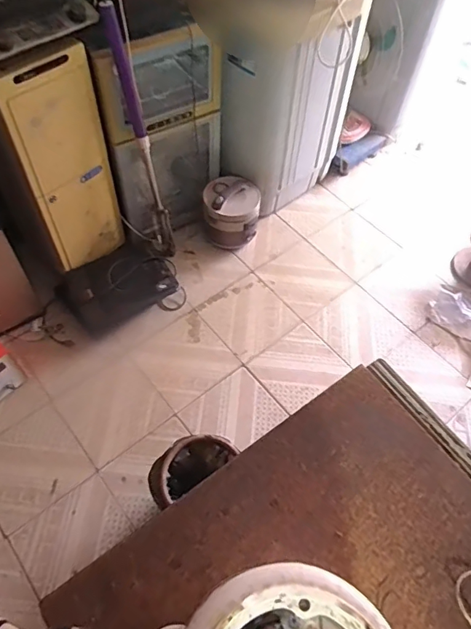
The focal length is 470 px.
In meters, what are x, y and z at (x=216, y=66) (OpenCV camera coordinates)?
(-0.059, -0.758, 1.450)

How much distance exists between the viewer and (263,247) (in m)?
1.86

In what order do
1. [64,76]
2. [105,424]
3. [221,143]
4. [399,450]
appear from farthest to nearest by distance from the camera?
[221,143]
[105,424]
[64,76]
[399,450]

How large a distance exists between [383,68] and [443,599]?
1852 mm

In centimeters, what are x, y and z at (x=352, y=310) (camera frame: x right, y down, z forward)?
(43.8, -1.5, 177.0)

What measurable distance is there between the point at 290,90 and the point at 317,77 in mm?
98

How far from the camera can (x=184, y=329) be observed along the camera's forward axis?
167.2cm

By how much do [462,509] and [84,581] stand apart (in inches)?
21.32

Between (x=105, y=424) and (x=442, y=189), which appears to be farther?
(x=442, y=189)

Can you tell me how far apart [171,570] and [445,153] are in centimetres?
225.9

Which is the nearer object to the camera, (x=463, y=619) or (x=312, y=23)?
(x=463, y=619)

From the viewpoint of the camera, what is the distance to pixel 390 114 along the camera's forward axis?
203.6 cm

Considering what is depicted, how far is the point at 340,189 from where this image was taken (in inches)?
82.73

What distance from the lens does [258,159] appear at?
5.633 ft

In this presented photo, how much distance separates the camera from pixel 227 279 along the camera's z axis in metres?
1.79

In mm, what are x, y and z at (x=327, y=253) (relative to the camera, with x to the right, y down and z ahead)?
(374, -249, 1928)

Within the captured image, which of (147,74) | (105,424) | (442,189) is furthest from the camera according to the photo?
(442,189)

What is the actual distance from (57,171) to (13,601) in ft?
3.90

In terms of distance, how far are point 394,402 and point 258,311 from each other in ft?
3.28

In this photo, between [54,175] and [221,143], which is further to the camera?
[221,143]

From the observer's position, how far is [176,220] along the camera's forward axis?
1845 millimetres

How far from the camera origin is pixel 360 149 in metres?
2.04

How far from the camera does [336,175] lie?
211.0cm
